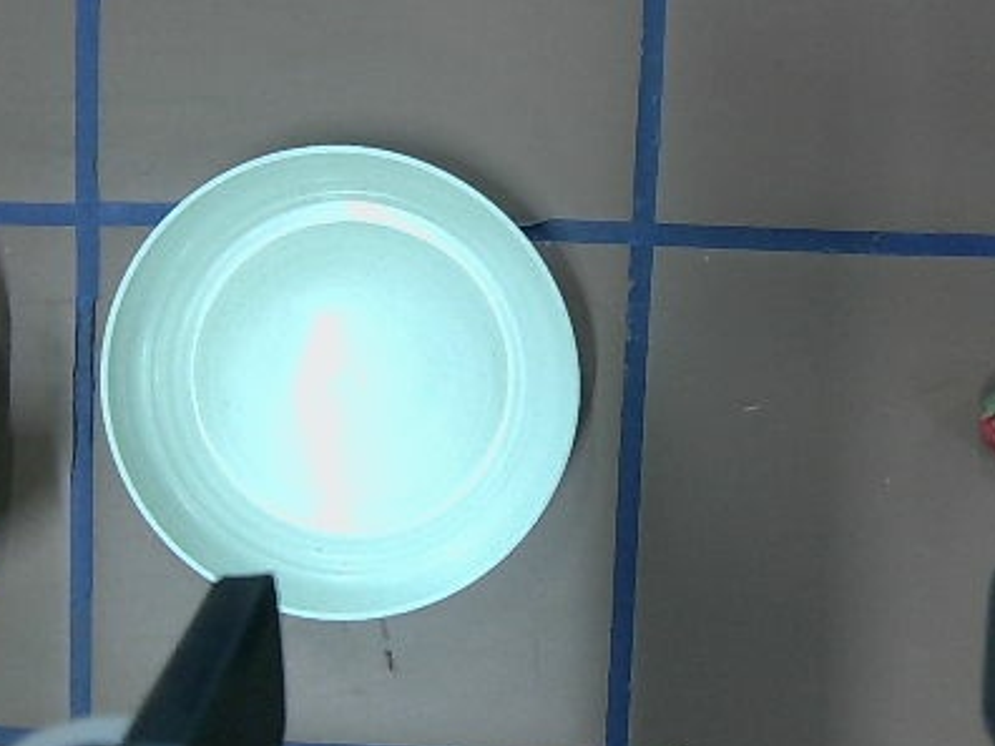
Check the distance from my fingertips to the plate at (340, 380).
361 millimeters
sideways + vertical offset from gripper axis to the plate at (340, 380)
left by 108 millimeters, down by 62 millimeters
